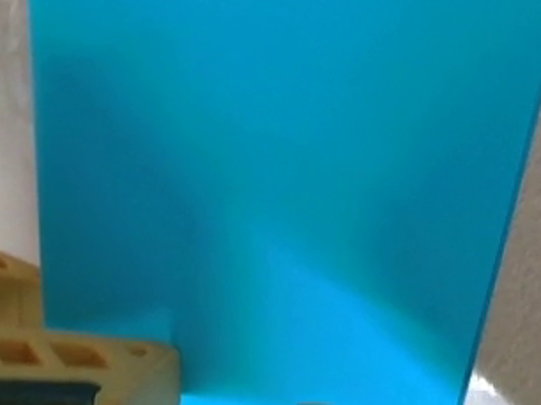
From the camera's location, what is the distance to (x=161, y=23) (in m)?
0.120

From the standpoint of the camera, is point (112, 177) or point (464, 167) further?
point (112, 177)

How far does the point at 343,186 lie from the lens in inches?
4.19

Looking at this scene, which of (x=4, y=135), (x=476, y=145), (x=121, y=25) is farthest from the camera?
(x=4, y=135)

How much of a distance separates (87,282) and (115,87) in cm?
4.3

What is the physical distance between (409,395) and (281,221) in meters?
0.034

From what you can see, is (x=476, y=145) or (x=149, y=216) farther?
(x=149, y=216)

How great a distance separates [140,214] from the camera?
5.34 inches

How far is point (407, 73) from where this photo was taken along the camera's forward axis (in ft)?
0.310

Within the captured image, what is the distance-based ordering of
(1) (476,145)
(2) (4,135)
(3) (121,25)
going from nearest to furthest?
(1) (476,145), (3) (121,25), (2) (4,135)

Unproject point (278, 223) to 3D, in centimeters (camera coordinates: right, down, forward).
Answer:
(0.1, 0.4, 11.7)

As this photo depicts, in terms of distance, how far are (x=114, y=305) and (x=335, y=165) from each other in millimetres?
64

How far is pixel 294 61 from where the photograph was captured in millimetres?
106

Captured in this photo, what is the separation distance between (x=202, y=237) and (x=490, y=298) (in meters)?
0.055

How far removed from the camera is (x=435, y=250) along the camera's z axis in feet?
0.323

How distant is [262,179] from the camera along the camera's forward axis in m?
0.117

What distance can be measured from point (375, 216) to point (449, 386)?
27 mm

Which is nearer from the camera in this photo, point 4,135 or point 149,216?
point 149,216

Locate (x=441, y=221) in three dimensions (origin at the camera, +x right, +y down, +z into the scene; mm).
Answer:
(23, 3, 97)

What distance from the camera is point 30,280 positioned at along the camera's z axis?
0.529 ft

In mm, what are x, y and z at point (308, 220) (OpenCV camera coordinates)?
(6, 3, 113)

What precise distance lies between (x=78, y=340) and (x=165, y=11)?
0.198ft

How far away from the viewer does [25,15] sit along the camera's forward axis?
6.28 inches
